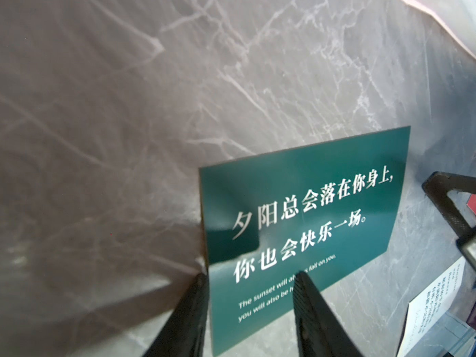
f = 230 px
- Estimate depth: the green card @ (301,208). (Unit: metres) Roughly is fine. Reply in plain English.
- 0.12 meters or so.
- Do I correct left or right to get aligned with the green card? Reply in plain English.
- Pretty sure it's right.
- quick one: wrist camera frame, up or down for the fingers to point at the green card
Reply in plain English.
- Camera frame says up.
